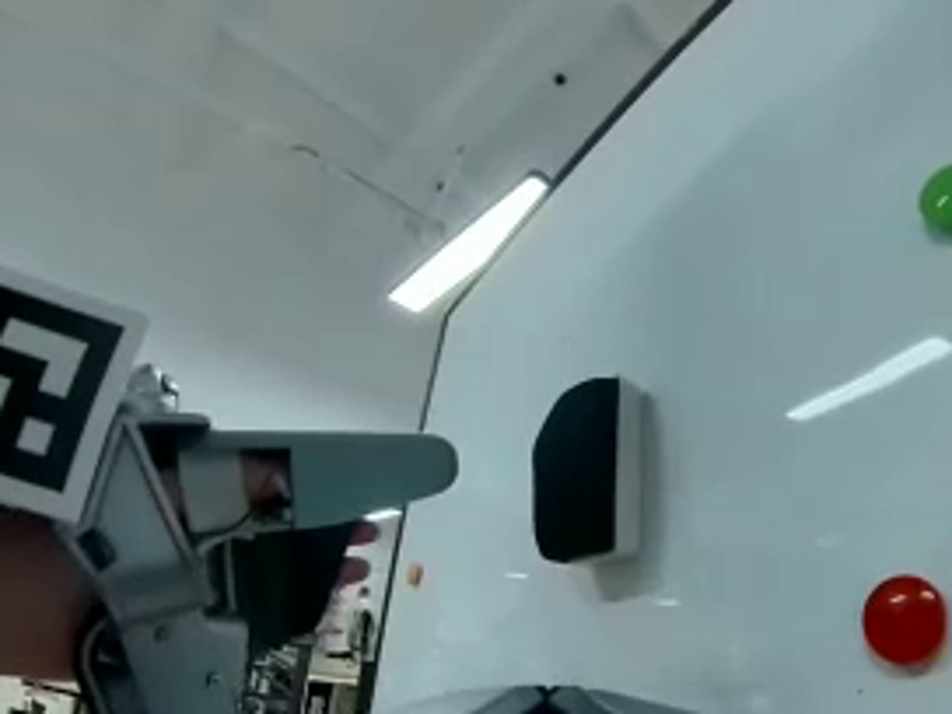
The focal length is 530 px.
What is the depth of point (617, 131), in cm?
49.3
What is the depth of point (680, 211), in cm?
35.3
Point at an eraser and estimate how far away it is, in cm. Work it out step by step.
Pixel: (582, 467)
Edge pixels: (588, 379), (588, 561)
Size in the image = 561 − 379 = 182 px
True size ≈ 11.1 cm
Distance from the camera = focal length × true size / size in the image = 530 × 11.1 / 182 = 32.3 cm
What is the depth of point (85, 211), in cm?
296.5
